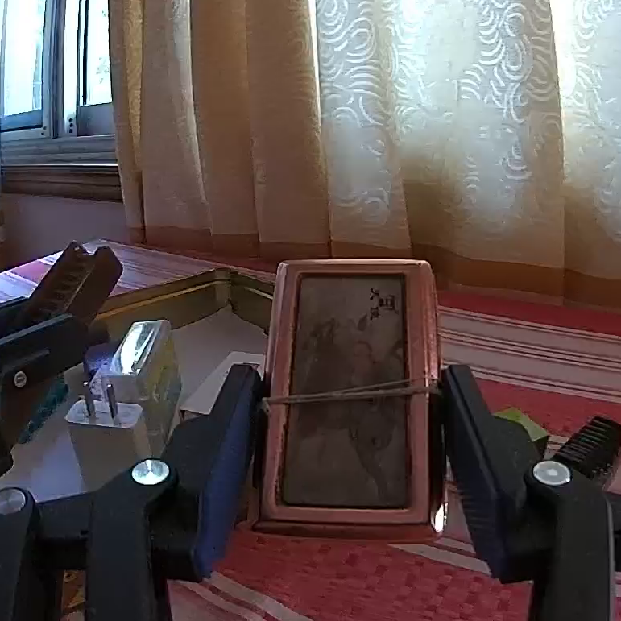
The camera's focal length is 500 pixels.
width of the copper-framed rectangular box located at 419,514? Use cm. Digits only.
3.8
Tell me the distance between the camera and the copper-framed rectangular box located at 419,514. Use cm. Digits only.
9.1
